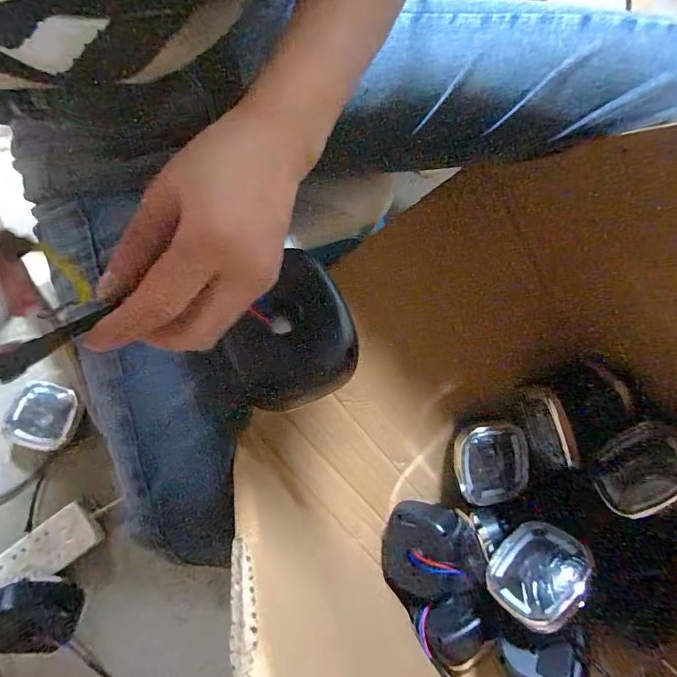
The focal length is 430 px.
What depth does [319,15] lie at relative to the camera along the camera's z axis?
20.5 centimetres

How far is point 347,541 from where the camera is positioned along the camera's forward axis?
59.7cm

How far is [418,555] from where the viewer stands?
1.923 feet

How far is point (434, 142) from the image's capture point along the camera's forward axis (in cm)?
38.0

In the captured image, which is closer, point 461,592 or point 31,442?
point 461,592

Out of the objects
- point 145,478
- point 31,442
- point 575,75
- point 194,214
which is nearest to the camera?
point 194,214

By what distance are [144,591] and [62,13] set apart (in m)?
0.735

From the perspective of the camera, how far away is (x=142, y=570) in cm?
67.0

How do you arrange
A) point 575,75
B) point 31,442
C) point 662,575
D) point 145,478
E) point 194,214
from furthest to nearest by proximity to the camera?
point 31,442
point 662,575
point 575,75
point 145,478
point 194,214

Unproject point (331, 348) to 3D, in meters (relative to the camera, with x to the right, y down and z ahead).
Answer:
(-0.005, 0.007, 0.313)

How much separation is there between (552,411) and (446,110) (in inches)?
14.96

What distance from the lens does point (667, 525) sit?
0.490m

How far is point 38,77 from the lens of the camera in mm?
275

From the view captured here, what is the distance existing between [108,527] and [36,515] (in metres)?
0.109

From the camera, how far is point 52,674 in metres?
0.636

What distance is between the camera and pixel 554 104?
13.54 inches

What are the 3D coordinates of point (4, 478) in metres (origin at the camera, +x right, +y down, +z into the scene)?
(-0.537, 0.225, 0.691)

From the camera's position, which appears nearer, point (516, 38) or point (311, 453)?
point (516, 38)

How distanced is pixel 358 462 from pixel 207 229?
1.557 ft

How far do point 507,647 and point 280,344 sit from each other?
1.496 ft

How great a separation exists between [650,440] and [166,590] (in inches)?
27.92

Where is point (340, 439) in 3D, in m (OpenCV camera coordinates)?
(0.003, 0.136, 0.579)
